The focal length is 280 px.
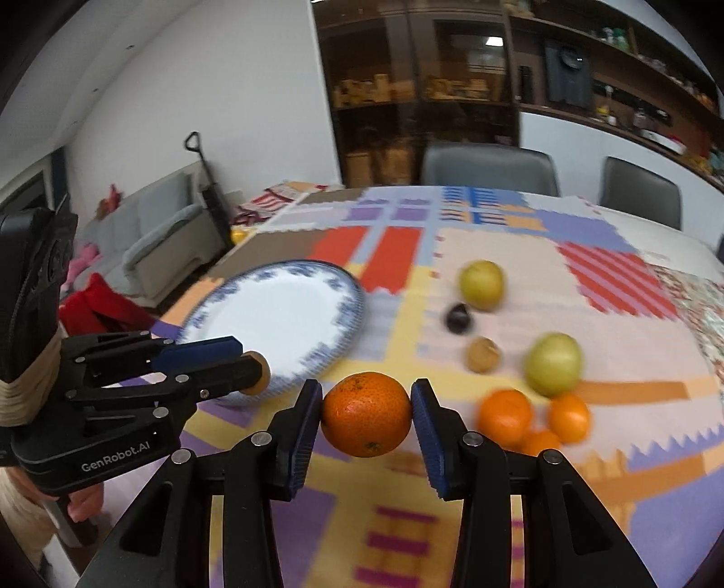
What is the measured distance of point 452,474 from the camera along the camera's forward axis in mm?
67

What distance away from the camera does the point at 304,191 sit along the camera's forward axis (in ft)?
4.754

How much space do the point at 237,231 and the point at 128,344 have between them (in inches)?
50.65

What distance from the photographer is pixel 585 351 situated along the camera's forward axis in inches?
7.85

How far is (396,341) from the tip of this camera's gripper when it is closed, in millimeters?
120

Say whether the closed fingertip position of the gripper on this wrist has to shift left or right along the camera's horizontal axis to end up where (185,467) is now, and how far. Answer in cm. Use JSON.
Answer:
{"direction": "left", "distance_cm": 5.2}

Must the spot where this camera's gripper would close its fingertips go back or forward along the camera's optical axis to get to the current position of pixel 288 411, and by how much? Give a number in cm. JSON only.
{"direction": "back", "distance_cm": 3.6}

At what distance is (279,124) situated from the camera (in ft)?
4.536

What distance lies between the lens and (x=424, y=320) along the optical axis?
26.2 centimetres

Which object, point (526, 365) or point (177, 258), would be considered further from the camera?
point (177, 258)

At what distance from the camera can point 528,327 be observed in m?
0.235

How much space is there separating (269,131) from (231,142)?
336 mm

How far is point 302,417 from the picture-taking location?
0.090 metres

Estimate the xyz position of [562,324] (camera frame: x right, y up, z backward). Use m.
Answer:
(0.196, -0.012, -0.230)

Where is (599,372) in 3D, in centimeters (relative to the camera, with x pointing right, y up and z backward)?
(20.7, -5.4, -18.0)

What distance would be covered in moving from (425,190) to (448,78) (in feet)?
3.272

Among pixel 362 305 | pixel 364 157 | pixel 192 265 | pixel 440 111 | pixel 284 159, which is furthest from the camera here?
pixel 192 265

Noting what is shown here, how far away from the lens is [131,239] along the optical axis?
6.274 feet

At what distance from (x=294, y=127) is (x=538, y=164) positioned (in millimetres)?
1423

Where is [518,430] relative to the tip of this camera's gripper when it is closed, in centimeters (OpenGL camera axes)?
(9.1, -3.5, -1.0)

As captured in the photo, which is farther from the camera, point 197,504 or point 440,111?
point 440,111

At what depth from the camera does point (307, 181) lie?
5.303 ft

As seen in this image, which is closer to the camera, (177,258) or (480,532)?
(480,532)

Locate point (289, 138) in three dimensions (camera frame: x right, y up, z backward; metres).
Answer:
(-0.476, 1.072, -1.441)

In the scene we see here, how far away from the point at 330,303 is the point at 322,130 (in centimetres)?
153.3

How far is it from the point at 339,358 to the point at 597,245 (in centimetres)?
44.9

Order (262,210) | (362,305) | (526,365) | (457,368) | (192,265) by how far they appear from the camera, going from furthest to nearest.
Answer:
(192,265) > (262,210) > (362,305) > (457,368) > (526,365)
